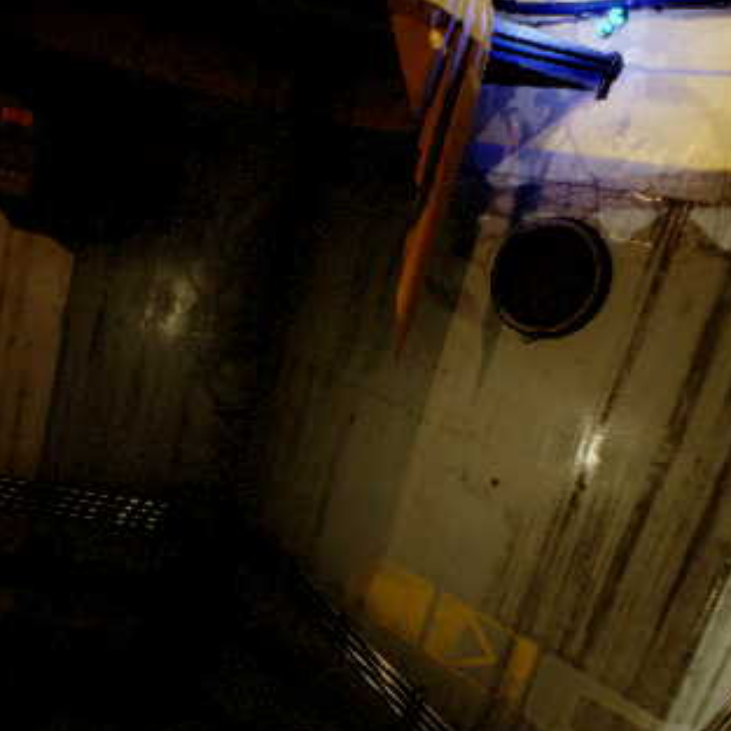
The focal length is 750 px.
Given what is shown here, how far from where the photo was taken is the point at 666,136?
5.15 metres

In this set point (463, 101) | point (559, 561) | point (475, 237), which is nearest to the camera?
point (463, 101)

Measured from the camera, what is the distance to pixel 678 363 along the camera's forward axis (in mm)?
5027

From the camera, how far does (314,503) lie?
6707mm

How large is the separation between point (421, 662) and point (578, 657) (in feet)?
4.23

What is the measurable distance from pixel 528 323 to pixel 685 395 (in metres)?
1.11

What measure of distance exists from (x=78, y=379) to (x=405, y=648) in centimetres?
378

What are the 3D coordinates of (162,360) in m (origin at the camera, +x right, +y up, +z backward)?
(-1.96, 0.02, -6.91)

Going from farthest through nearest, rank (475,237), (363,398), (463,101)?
1. (363,398)
2. (475,237)
3. (463,101)

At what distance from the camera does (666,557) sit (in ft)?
16.4

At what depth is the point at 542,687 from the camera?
5.41 m

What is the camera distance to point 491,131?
5853 mm

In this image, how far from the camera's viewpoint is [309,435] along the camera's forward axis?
6.77 metres

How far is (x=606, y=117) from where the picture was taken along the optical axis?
537 cm

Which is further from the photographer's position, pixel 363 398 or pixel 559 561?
pixel 363 398

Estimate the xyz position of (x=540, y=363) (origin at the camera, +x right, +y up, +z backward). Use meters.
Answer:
(1.19, -0.02, -5.54)

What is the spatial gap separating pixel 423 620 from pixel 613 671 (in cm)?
145

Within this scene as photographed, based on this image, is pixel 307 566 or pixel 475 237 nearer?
pixel 475 237

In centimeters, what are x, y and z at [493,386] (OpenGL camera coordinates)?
(90, -19, -574)

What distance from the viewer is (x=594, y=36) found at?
545 cm

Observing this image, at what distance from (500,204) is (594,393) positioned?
1544 mm

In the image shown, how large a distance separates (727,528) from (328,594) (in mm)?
3233

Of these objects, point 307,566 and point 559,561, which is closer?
point 559,561
